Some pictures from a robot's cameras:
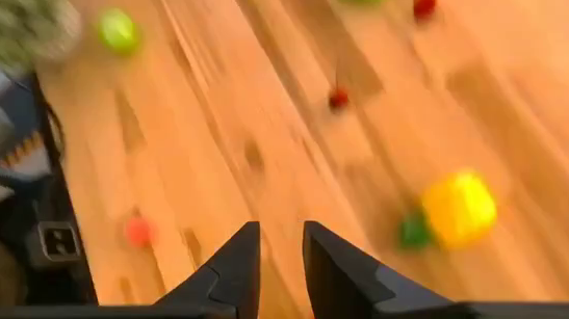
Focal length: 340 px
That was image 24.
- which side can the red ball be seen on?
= right
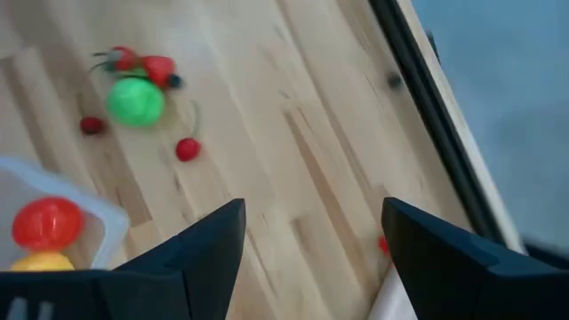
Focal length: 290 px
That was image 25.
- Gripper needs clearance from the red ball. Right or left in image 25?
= right
